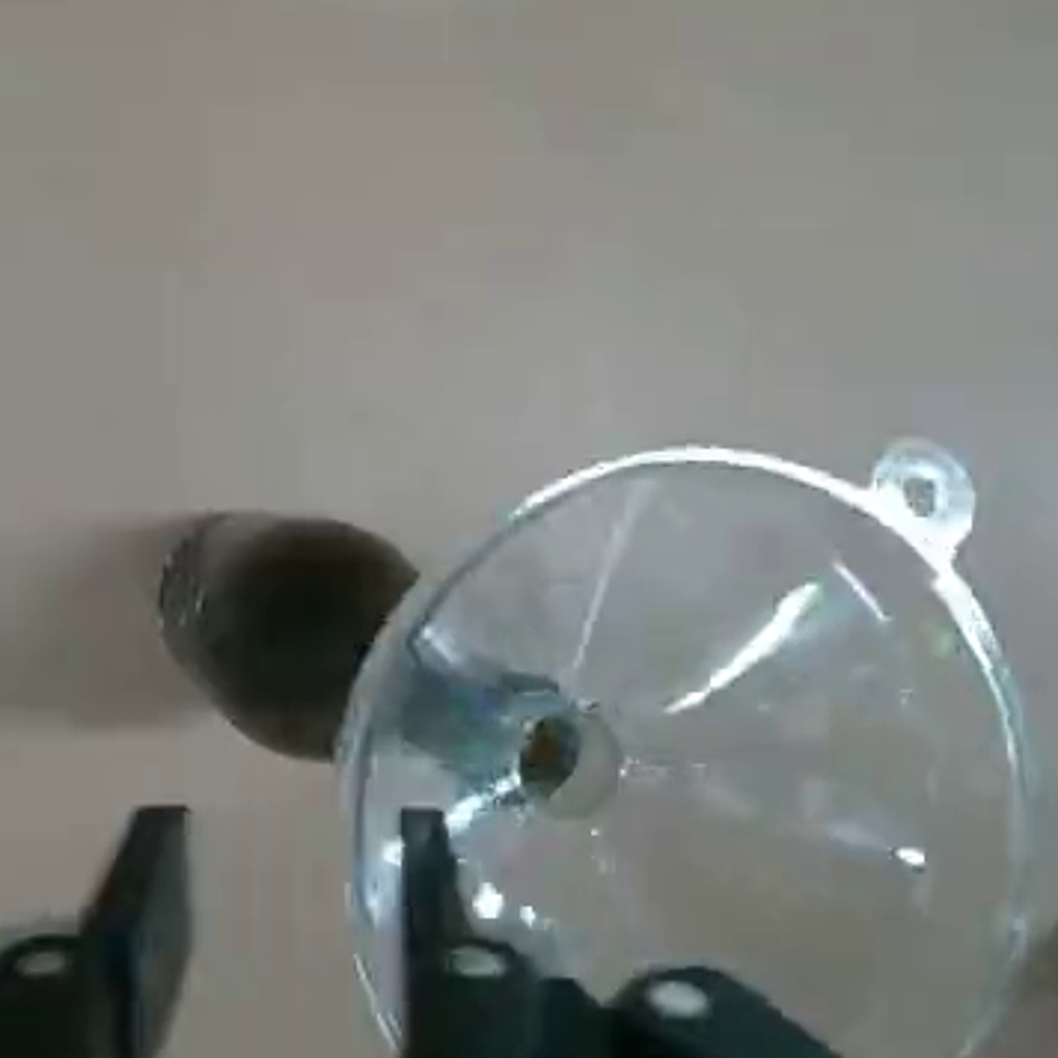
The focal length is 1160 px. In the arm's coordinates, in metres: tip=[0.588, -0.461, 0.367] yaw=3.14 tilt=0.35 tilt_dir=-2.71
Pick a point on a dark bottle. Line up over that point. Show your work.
Dark bottle: pixel (277, 604)
Spot straight below the gripper: (91, 623)
Error right in the image ≈ 0.050 m
Error up in the image ≈ 0.018 m
Image right, in the arm's axes = (cos(yaw), sin(yaw)) = (cos(3.14), sin(3.14)) = (-1.000, 0.002)
Image up, in the arm's axes = (-sin(yaw), cos(yaw)) = (-0.002, -1.000)
Move = error right * image right + error up * image up = 0.050 * (-1.000, 0.002) + 0.018 * (-0.002, -1.000) = (-0.050, -0.018) m
Goal = tip + move = (0.588, -0.461) + (-0.050, -0.018) = (0.538, -0.479) m
Distance to move = sqrt((-0.050)^2 + (-0.018)^2) = 0.053 m
Lined up already (within 0.02 m)? 0.053 >= 0.02, so no
